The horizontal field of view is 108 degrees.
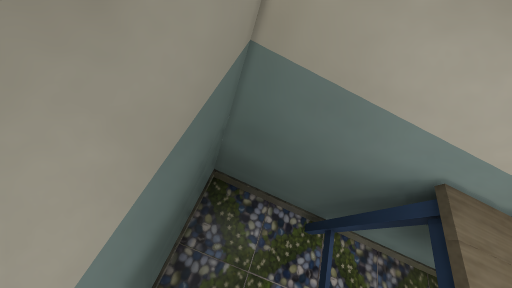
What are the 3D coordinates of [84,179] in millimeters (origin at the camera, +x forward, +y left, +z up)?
(114, 105, -22)

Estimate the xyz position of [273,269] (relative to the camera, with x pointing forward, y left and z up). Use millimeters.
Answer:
(1014, -95, -682)

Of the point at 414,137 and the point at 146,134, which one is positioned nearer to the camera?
the point at 146,134

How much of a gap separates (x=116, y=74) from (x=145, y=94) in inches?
1.31

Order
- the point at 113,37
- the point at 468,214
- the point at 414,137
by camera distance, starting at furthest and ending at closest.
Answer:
the point at 468,214
the point at 414,137
the point at 113,37

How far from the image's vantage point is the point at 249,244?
1.036 metres

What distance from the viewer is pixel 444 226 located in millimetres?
479

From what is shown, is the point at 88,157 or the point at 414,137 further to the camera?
the point at 414,137

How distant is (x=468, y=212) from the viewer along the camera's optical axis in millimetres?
495

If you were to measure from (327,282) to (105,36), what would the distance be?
3.512 feet

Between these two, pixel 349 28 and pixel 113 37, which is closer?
pixel 113 37

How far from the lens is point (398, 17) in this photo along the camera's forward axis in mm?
293

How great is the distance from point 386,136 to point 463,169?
22.1 cm

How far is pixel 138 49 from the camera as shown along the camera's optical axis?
10.8cm

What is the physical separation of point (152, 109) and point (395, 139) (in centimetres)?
55.6

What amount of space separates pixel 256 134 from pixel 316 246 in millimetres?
888

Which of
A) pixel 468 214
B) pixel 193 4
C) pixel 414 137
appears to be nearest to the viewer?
pixel 193 4

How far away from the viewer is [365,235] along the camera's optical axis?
1126mm

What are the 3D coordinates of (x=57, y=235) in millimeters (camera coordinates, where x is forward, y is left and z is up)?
(114, 121, -56)

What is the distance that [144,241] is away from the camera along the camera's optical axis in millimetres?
319

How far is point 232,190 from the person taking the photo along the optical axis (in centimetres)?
114.7

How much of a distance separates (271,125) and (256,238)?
75.4 cm

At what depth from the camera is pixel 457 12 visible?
10.55 inches
